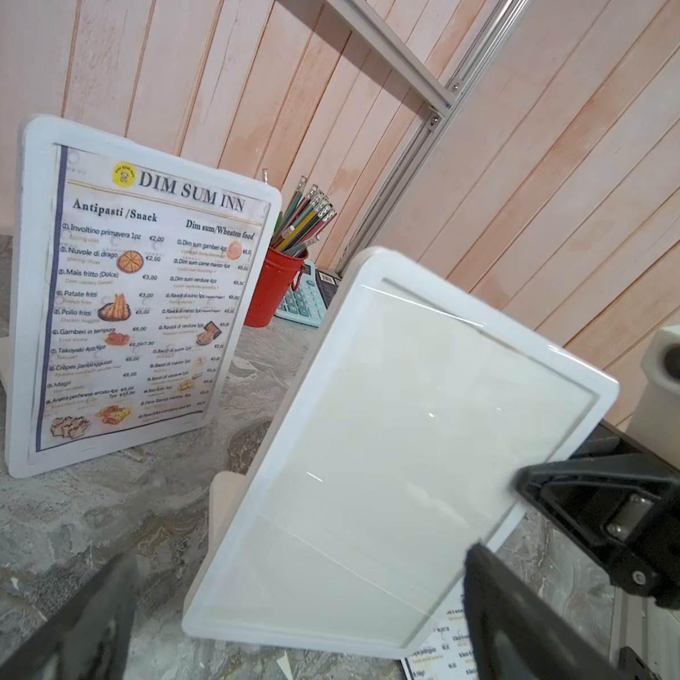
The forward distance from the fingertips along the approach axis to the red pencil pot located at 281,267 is 42.1 centimetres.
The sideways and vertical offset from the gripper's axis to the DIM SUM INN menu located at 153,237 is 9.3 centimetres to the left and 3.8 centimetres up.
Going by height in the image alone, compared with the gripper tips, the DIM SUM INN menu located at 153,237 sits higher.
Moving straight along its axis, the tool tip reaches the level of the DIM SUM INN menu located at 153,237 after 18.1 centimetres.
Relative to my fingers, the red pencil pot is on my left.
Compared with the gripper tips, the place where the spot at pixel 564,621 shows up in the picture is lower.
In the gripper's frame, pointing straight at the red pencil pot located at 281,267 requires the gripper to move down.
